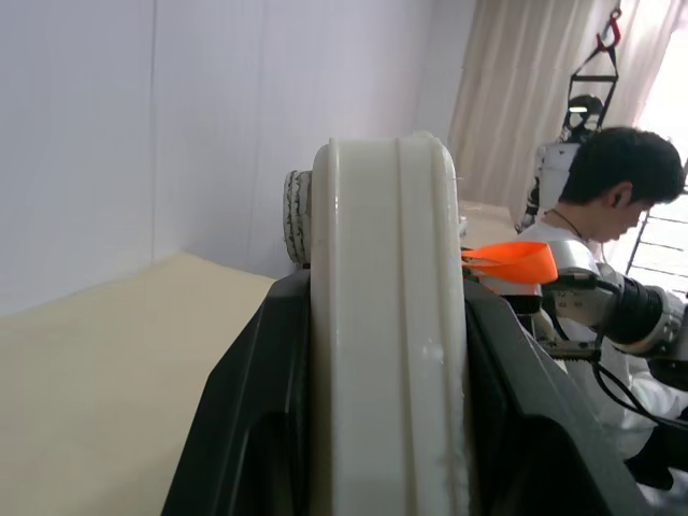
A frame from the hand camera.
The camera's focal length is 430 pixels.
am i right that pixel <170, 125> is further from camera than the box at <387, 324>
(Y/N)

Y

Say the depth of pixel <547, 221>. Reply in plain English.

I'd say 50.1 inches.

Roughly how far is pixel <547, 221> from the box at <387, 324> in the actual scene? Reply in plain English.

~53.3 inches

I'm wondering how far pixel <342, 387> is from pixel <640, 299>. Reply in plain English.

Estimated: 15.0 inches.

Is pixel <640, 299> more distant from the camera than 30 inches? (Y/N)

N

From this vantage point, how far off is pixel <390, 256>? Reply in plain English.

It's about 2.9 inches away.

